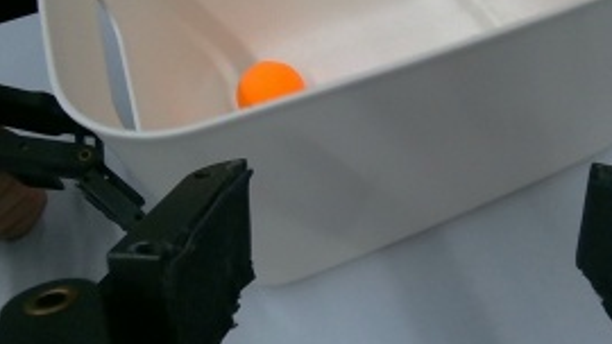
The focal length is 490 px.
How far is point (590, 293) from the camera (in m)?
0.24
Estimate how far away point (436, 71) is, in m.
0.14
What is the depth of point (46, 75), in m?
0.34
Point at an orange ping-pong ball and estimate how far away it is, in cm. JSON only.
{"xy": [273, 80], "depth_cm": 28.7}
